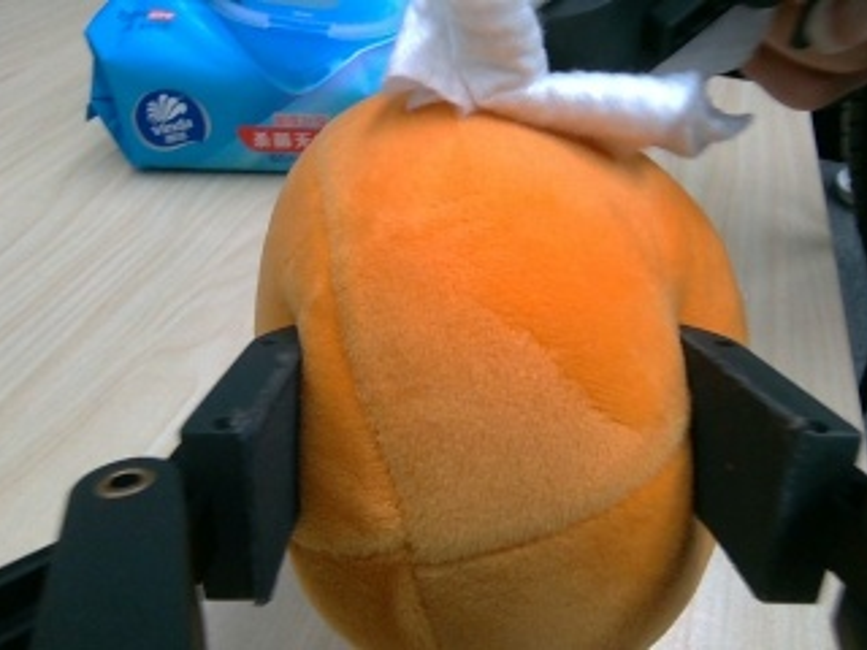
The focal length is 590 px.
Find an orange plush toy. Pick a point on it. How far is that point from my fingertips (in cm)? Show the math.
Where the fingertips would meet: at (486, 364), depth ≈ 11.4 cm
Orange plush toy: at (494, 264), depth ≈ 7.7 cm
Ahead = object depth - fingertip depth = 7.7 - 11.4 = -3.7 cm
Right of the fingertips ≈ -0.2 cm
Down from the fingertips ≈ -1.5 cm
Total distance = √(ahead² + right² + down²) = √((-3.7)² + (-0.2)² + (-1.5)²) = 4.0 cm
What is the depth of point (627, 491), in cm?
7.5
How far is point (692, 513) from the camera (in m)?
0.08
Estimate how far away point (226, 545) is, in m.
0.07
